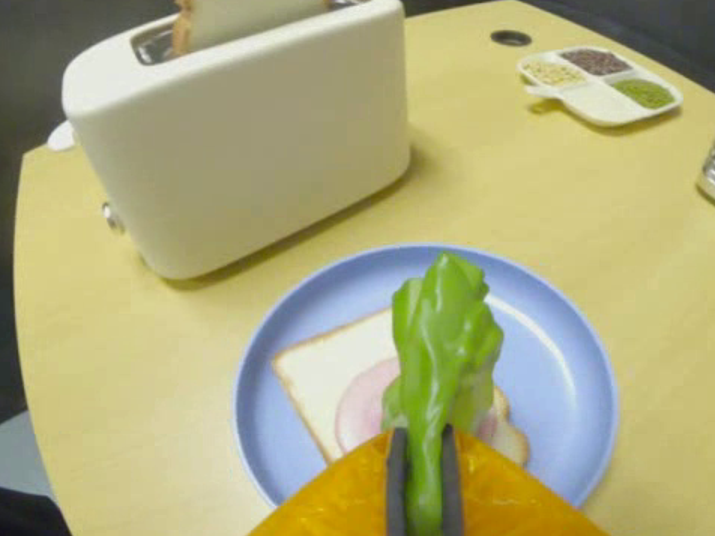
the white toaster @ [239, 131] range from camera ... 0.270 meters
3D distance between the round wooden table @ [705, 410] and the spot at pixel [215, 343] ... 0.316 meters
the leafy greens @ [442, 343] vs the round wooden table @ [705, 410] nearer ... the leafy greens
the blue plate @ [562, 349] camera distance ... 0.260 meters
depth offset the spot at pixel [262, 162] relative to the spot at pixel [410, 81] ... -0.207 meters
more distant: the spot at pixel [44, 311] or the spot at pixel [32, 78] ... the spot at pixel [32, 78]
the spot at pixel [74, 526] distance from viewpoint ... 0.230 meters
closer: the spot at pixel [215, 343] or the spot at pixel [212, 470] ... the spot at pixel [212, 470]
